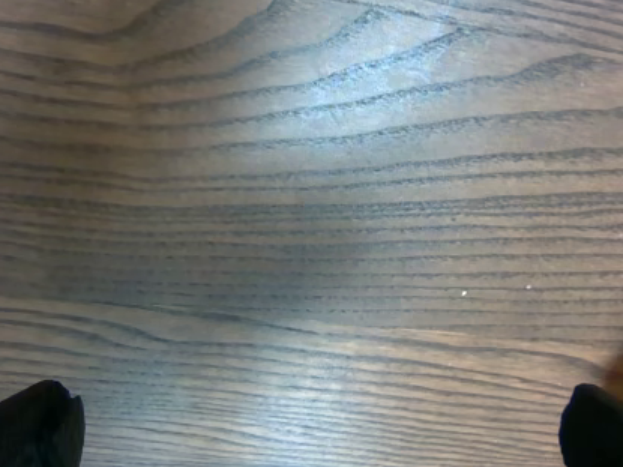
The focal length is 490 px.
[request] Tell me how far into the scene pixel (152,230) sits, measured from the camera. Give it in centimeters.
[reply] 18.2 centimeters
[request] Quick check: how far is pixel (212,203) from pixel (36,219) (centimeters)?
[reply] 6.4 centimeters
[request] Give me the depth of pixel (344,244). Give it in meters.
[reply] 0.193 meters
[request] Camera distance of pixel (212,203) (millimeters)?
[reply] 182 millimeters
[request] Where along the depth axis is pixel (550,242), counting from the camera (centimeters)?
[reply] 20.5 centimeters
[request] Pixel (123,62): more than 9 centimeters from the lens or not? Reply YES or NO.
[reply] YES
